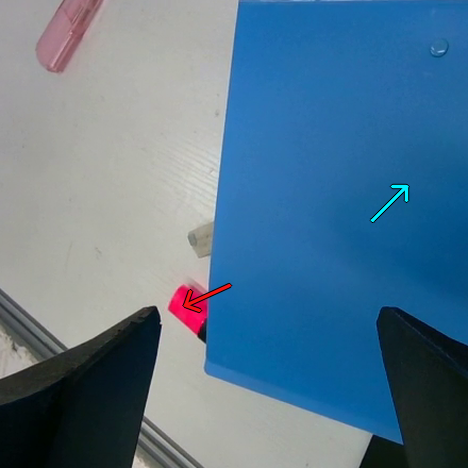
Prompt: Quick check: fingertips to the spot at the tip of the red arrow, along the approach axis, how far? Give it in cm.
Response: approx. 9 cm

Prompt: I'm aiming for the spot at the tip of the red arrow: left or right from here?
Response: left

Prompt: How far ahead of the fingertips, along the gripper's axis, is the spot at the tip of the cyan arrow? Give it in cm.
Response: approx. 9 cm

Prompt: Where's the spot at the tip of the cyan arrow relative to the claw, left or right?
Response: right

